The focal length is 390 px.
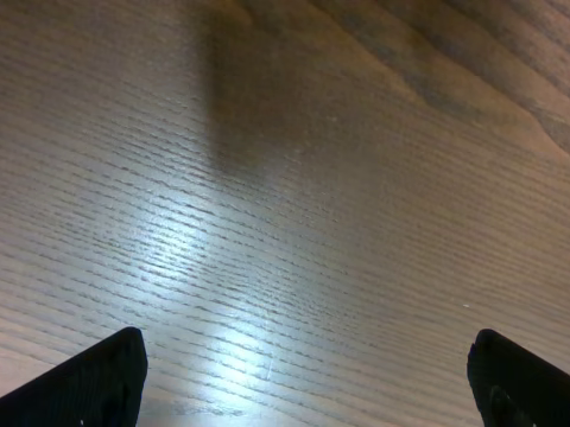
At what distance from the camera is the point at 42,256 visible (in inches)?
6.94

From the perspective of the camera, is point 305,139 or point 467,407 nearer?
point 305,139

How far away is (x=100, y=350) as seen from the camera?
82 mm

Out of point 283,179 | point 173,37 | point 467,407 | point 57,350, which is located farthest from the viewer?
point 467,407

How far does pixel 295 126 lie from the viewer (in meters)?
0.164

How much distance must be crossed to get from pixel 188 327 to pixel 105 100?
0.110 metres

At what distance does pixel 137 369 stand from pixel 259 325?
0.332 ft

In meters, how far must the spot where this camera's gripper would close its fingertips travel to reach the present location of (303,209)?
0.088

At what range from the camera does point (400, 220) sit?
0.591 feet

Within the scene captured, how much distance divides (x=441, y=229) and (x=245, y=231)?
94mm

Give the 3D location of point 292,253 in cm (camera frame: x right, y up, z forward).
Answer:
(0.4, -1.9, 18.2)

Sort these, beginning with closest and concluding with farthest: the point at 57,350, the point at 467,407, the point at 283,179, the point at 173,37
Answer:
the point at 173,37
the point at 283,179
the point at 57,350
the point at 467,407

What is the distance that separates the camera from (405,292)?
193mm

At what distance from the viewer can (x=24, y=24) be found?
0.484 feet

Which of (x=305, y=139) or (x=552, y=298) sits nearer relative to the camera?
(x=305, y=139)

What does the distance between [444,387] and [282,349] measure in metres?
0.098

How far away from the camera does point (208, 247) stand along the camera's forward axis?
0.588 ft

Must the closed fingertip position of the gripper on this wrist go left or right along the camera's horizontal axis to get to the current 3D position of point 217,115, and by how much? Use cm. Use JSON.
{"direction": "left", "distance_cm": 3.1}

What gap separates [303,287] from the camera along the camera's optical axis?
0.188 metres

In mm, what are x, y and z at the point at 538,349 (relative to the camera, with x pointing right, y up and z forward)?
(143, -77, 209)

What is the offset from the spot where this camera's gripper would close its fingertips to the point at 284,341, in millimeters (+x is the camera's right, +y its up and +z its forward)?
(-4, -31, 102)

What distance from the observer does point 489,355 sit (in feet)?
0.275

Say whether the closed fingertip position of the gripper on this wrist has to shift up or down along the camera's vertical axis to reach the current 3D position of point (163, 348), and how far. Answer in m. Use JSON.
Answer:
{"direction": "down", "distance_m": 0.033}

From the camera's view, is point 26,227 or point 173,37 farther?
point 26,227

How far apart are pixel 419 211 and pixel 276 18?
105mm

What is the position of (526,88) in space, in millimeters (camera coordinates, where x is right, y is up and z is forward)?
(107, 56, 164)

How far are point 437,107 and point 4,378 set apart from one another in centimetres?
24.3
